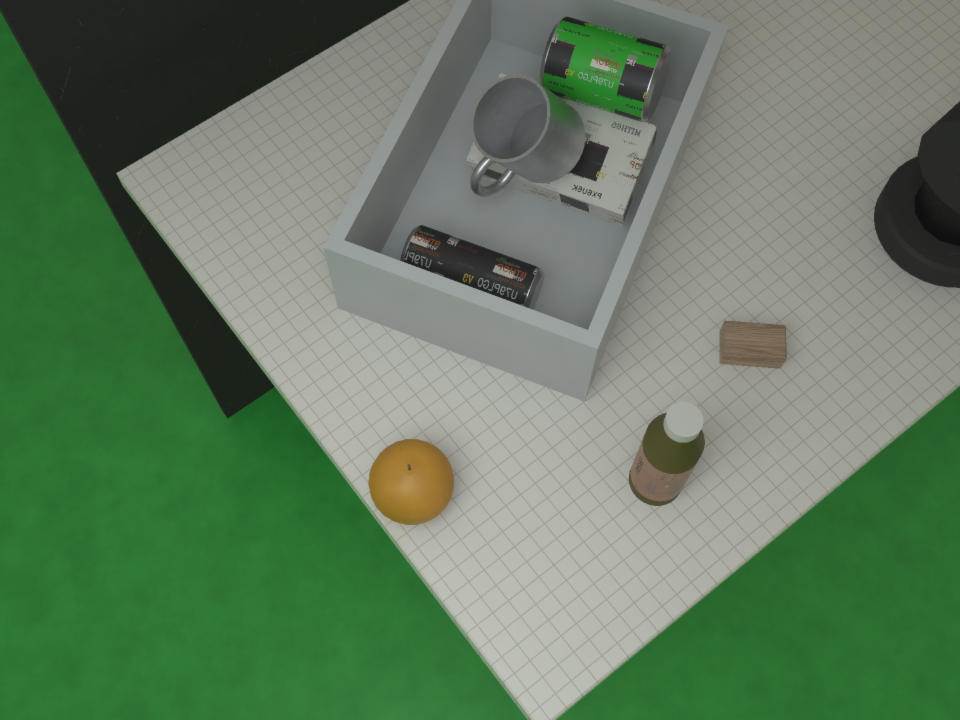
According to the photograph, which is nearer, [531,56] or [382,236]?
[382,236]

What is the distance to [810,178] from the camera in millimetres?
1171

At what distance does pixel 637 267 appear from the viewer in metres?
1.10

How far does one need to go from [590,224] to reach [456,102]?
0.20m

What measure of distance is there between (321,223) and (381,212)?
0.309ft

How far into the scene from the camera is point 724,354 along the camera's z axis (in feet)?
3.48

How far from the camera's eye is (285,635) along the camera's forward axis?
1.87 m

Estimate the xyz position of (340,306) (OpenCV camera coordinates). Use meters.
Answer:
(-0.137, -0.053, 1.099)

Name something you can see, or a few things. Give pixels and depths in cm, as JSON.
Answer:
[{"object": "bottle", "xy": [667, 454], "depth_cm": 91.7}, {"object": "mug", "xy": [518, 127], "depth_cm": 109.5}]

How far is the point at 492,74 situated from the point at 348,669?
3.475 feet

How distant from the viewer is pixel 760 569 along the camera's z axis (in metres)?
1.92

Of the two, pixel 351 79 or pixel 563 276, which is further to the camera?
pixel 351 79

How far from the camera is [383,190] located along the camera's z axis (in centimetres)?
105.9

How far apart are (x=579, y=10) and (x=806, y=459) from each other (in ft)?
1.66

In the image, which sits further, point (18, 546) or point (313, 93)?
point (18, 546)

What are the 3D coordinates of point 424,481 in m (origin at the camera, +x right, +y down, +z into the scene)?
(-0.048, 0.105, 0.962)

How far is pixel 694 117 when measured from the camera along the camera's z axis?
110.4 cm

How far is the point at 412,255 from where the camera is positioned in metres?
1.07
